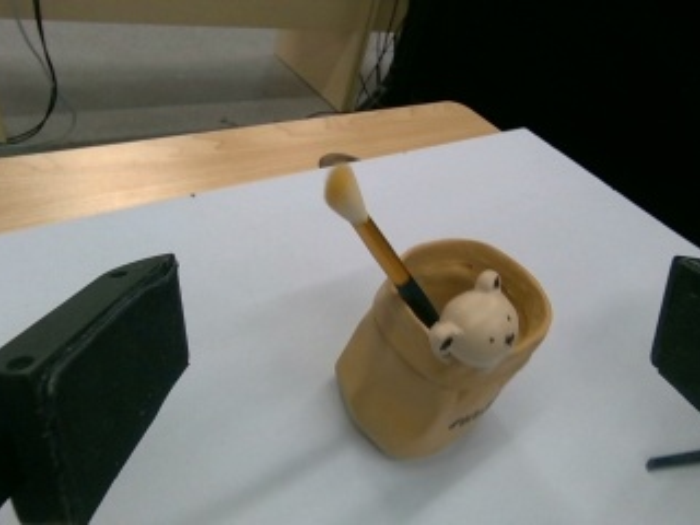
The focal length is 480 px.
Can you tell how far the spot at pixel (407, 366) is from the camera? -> 18.9 cm
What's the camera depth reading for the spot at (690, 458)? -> 25.6 cm
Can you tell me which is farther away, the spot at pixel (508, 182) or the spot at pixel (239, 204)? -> the spot at pixel (508, 182)
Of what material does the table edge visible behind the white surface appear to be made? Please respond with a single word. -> Wood
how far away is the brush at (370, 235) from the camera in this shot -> 16.0 cm
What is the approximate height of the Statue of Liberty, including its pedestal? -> Approximately 93 metres
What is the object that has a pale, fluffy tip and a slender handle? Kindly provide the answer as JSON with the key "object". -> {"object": "brush"}
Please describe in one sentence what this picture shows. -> A tan container decorated with a small bear's head holds a soft-tipped brush and stands on a white surface between two dark gripper fingers.
